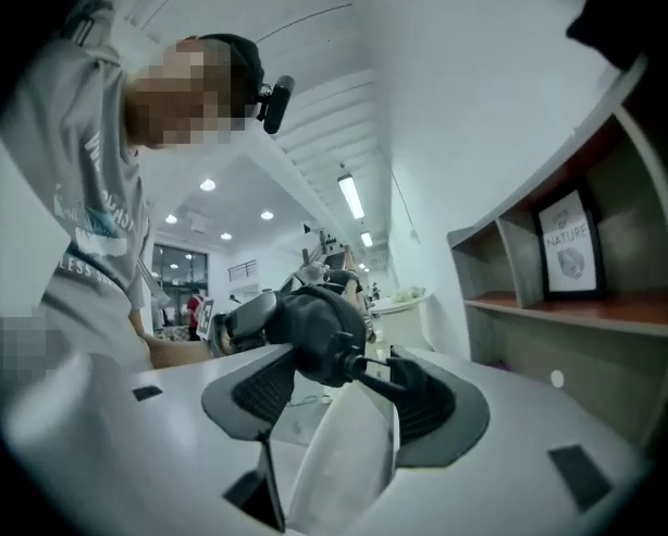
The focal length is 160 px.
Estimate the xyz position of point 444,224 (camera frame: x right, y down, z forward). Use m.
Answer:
(0.636, -0.249, 0.825)

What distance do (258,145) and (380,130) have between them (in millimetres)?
1290

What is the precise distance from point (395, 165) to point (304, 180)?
4.196 feet

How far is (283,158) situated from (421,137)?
153.6 cm

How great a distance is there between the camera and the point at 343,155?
6.182 feet

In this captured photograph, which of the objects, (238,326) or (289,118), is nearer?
(238,326)

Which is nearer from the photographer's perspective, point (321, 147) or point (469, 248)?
point (469, 248)

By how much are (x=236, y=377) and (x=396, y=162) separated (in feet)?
6.017

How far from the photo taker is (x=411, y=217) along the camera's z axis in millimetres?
1512

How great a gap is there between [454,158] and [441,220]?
1.365 ft

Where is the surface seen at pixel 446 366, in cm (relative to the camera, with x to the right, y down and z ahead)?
(5.6, 4.9, 6.5)

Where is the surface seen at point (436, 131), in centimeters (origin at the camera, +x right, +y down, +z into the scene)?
(45.7, -61.4, 53.4)

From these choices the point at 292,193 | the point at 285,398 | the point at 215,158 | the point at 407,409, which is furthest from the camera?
the point at 292,193

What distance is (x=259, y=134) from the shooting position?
4.033 ft

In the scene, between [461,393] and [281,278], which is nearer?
[461,393]

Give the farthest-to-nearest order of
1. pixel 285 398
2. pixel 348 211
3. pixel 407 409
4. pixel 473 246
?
1. pixel 348 211
2. pixel 473 246
3. pixel 285 398
4. pixel 407 409

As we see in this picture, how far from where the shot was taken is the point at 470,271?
1.679 feet

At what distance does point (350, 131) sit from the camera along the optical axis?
1.537 metres

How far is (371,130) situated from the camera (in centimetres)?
154.6

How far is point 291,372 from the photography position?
0.332ft

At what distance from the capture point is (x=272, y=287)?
3418mm

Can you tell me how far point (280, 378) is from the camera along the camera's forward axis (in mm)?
90

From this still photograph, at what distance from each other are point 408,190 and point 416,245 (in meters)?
0.590
